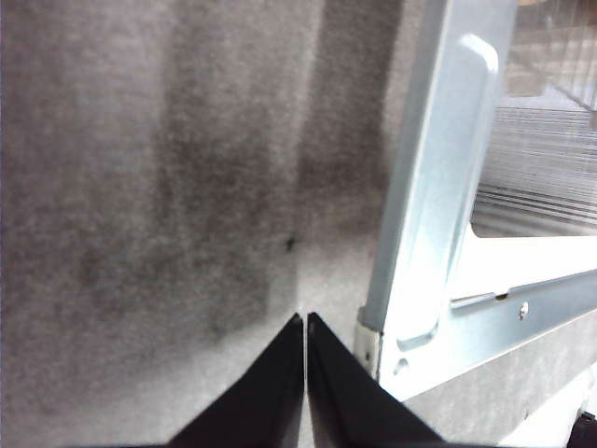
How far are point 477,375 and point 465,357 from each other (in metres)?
0.150

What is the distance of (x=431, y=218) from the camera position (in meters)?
0.100

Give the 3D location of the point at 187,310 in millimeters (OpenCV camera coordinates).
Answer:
(-31, 23, 112)

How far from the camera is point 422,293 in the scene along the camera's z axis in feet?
0.344

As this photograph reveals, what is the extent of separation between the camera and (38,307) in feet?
0.289

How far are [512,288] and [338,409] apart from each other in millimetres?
104

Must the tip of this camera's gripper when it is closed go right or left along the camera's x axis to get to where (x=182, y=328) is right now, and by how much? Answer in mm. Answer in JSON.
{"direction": "left", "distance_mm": 33}

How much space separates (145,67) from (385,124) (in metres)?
0.083

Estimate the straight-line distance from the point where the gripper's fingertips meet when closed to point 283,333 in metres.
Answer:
0.019

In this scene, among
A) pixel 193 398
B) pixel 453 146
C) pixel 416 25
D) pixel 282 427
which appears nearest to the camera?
pixel 282 427

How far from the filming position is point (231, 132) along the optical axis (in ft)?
0.354

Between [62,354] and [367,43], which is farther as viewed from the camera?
[367,43]

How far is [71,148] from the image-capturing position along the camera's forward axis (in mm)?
85

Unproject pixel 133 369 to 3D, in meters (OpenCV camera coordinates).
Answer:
(-0.042, 0.036, 0.105)

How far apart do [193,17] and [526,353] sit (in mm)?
315

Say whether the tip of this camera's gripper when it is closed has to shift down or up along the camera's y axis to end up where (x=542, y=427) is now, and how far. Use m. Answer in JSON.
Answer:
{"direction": "down", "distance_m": 0.157}

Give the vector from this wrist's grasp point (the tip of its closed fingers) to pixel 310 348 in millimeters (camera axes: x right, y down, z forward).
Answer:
(0, -1, -25)

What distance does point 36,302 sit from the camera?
8.8cm

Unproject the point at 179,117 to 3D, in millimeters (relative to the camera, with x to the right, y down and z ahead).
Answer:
(-29, -25, 98)

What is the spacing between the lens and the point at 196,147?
0.103m

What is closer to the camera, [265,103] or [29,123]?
[29,123]

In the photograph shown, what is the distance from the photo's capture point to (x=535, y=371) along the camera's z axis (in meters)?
0.334

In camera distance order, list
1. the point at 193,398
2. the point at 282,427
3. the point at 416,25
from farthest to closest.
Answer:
the point at 416,25 > the point at 193,398 > the point at 282,427

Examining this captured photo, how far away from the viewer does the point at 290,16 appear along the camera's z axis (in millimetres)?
111

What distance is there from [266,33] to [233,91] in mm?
17

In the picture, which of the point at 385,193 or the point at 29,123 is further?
the point at 385,193

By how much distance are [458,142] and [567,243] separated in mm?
119
